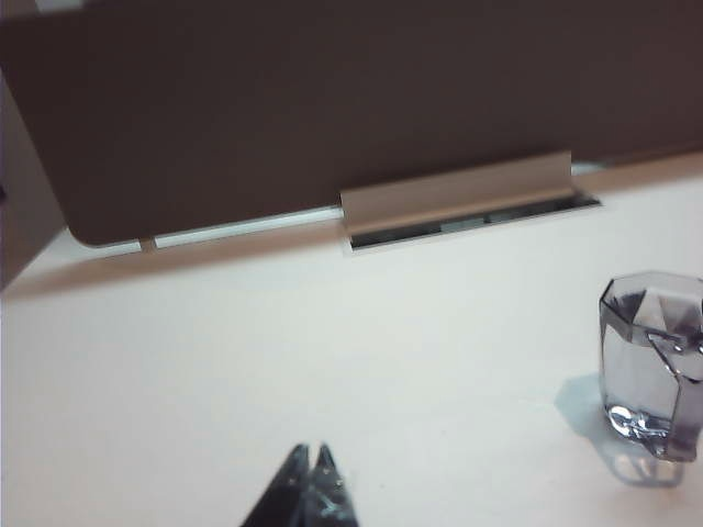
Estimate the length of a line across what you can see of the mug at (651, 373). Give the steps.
Real span ≈ 12.1 cm
Edge pixels: (651, 272), (651, 451)
Apparent span = 451 - 272 = 179 px
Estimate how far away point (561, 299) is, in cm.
52.4
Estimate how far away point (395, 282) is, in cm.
60.2
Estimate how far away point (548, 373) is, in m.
0.426
